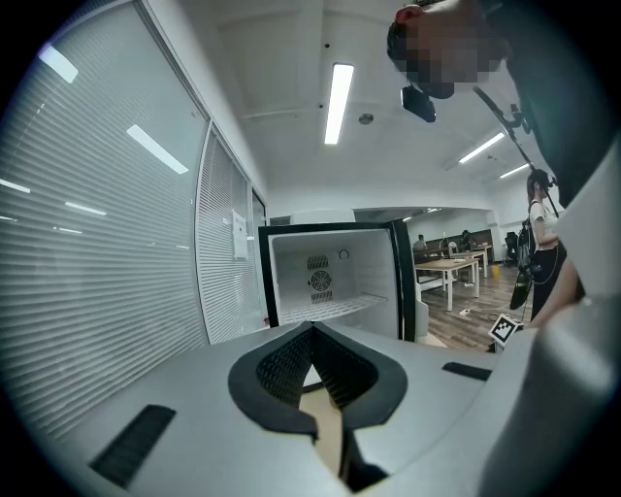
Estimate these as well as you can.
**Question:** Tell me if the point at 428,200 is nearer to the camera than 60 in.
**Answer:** No.

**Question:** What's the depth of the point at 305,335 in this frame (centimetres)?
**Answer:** 9.4 cm.

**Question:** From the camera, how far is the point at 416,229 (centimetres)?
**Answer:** 383.8 cm.

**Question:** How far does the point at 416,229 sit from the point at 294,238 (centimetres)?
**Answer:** 478.2 cm.

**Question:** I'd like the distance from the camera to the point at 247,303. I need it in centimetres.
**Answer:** 142.8 cm.

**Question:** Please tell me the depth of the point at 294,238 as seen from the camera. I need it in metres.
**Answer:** 0.380 m.

